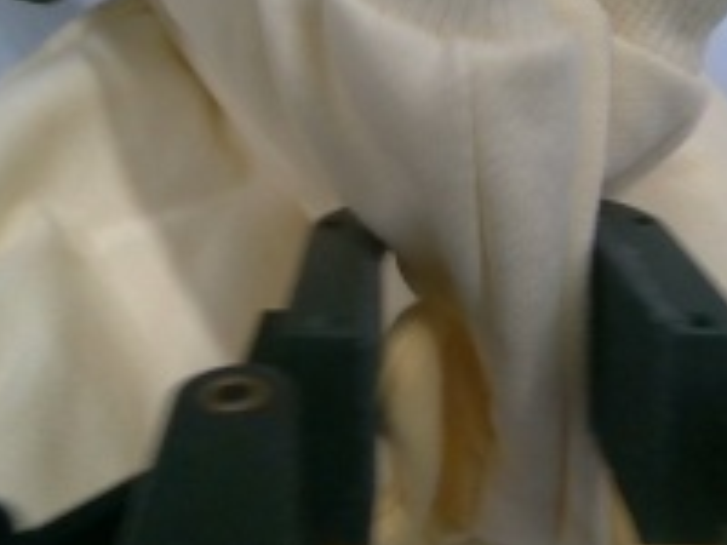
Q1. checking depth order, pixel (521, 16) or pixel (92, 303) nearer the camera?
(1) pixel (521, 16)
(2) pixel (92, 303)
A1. 1

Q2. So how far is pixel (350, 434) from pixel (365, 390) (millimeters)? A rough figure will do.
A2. 4 mm

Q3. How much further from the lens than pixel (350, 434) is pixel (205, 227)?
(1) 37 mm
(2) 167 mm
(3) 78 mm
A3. 3

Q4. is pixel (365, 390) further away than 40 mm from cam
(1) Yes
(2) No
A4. 1

